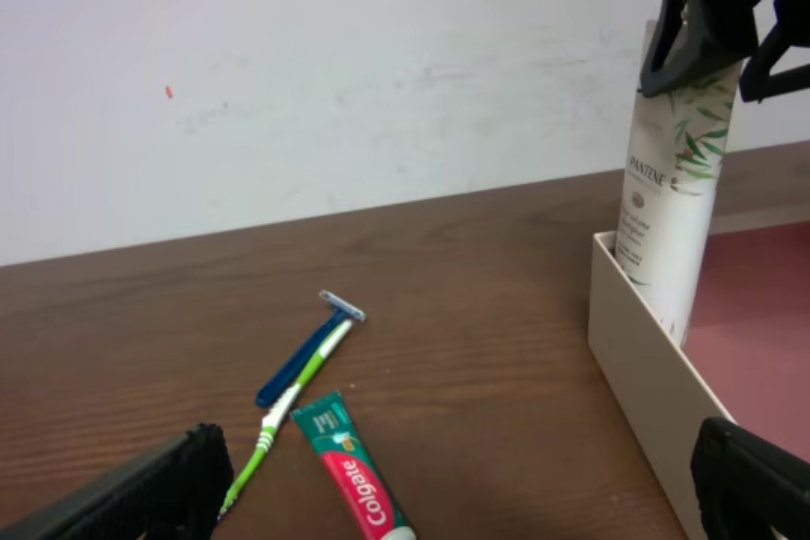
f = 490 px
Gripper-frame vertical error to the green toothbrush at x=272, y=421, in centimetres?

Move the gripper 15.4 centimeters down.

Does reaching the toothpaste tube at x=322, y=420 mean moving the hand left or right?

Should be left.

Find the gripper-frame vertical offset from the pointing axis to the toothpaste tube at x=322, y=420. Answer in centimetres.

Move 15.1 centimeters down.

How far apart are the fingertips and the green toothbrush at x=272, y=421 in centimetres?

Distance is 25.8 centimeters.

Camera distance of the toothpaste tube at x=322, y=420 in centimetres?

I'd estimate 31.4 centimeters.

